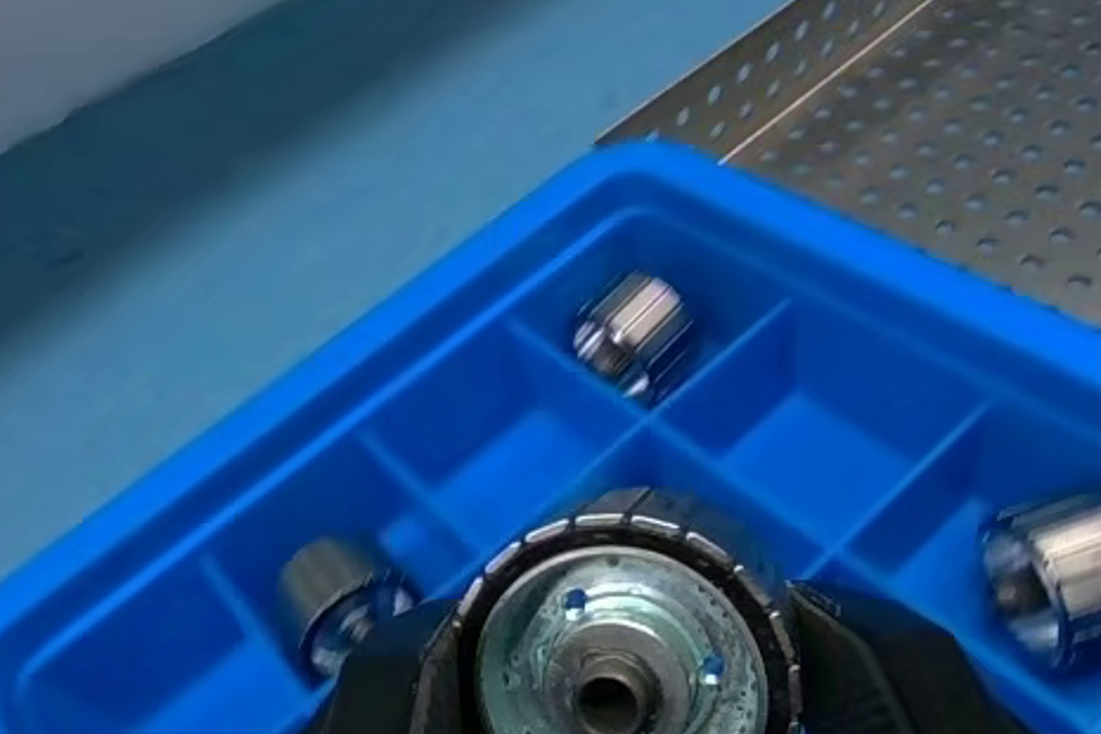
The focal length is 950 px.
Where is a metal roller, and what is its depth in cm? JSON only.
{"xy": [1071, 567], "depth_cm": 18.0}
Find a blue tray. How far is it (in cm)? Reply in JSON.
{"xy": [877, 401], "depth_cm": 23.1}
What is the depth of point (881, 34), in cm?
35.7
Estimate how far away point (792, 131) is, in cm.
33.3
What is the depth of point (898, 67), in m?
0.343
